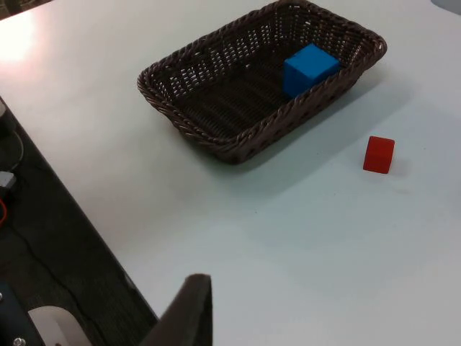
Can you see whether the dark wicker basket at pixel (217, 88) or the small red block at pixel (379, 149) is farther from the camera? The dark wicker basket.
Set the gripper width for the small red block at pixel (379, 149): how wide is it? 2.8 centimeters.
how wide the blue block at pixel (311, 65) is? 6.7 centimeters.
